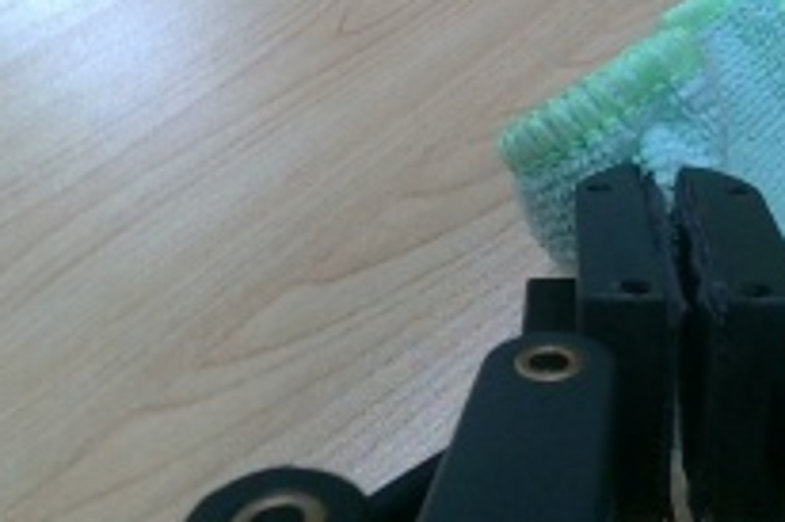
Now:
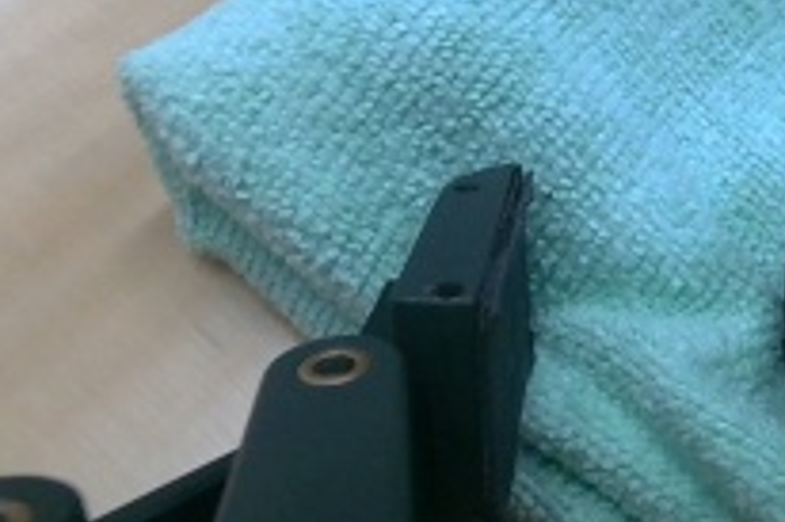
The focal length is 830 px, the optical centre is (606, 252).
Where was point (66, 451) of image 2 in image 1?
out of view
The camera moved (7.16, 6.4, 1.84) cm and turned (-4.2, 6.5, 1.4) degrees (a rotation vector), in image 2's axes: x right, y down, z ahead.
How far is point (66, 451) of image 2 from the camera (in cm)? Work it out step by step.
Same point in image 1: out of view, so can't triangulate
Depth by eye: about 10.0 cm
